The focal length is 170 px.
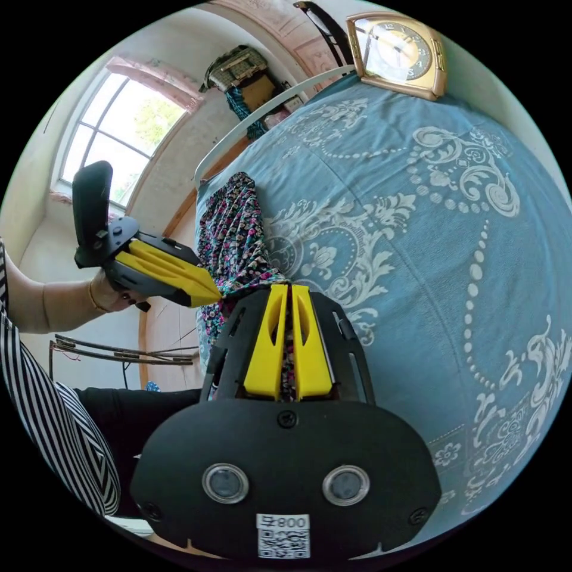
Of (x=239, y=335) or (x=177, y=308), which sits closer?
(x=239, y=335)

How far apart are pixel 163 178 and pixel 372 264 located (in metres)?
2.634

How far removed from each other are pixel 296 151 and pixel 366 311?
1.213 ft

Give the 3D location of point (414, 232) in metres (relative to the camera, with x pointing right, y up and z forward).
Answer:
(0.150, 0.068, 0.150)

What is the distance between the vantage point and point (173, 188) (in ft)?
5.734

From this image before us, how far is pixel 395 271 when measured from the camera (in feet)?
0.518

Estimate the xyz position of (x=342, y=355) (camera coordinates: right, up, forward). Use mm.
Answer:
(27, -29, 71)

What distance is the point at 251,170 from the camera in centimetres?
37.8

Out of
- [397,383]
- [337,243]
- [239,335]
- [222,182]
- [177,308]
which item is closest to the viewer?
[239,335]

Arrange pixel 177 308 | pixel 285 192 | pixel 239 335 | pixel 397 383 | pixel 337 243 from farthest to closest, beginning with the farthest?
pixel 177 308 > pixel 285 192 > pixel 337 243 > pixel 397 383 > pixel 239 335

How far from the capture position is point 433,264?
13.4 cm

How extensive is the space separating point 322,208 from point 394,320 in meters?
0.182

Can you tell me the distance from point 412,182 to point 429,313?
17.4 cm

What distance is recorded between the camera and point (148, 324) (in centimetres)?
209.7

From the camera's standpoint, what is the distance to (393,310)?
15.1cm

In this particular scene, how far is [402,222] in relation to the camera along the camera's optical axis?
160 millimetres

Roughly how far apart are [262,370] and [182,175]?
258.9cm

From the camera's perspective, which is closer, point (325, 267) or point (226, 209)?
point (325, 267)

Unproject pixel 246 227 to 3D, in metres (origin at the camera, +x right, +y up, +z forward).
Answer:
(-0.065, 0.111, 0.270)

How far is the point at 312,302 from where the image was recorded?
0.329ft

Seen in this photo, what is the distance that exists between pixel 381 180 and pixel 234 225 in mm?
262

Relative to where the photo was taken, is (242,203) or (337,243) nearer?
(337,243)

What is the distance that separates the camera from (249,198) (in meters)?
0.290
